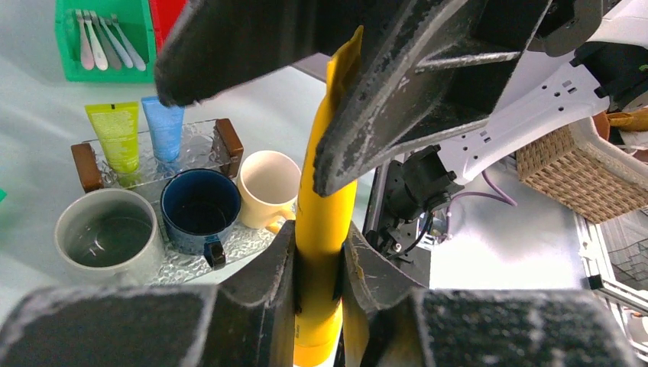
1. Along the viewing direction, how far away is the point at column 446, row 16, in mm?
The point at column 446, row 16 sits about 81 mm away.
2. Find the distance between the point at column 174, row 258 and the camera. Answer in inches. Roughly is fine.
Looks like 17 in.
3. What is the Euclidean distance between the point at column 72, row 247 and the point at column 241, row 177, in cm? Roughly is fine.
I'd say 19 cm.
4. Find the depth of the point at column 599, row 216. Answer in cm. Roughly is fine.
I'd estimate 80 cm.
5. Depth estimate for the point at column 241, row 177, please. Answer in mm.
Around 401 mm.
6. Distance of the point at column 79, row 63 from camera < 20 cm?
no
